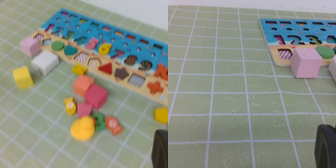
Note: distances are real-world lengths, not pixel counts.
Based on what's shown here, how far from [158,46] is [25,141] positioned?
1.275 feet

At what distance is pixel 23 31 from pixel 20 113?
10.22 inches

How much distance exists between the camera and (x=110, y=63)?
515 mm

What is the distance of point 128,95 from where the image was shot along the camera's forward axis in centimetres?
46.4

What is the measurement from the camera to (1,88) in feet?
1.632

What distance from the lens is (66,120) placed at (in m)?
0.442

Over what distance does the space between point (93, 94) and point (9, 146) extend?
197 millimetres

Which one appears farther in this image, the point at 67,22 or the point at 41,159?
the point at 67,22

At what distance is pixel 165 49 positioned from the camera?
53.1 cm

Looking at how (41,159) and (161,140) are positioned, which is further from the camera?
(41,159)

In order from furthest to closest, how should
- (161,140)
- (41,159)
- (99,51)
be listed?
(99,51), (41,159), (161,140)

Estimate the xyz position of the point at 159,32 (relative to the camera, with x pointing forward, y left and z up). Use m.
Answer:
(0.571, -0.200, 0.139)

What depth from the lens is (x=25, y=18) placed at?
63.1 cm

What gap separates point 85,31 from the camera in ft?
1.926

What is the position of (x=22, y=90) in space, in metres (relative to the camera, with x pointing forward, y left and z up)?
(0.491, 0.142, -0.014)

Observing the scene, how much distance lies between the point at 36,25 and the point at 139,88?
346 mm

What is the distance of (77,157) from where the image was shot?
400 mm

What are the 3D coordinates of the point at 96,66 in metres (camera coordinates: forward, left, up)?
(0.514, -0.031, 0.042)

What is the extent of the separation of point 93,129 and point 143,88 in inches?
5.87

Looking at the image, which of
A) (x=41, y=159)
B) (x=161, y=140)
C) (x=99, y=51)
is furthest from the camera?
(x=99, y=51)

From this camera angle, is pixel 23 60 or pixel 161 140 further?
pixel 23 60

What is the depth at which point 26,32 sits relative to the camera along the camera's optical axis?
1.963 ft

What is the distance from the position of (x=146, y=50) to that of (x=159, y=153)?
1.530 feet
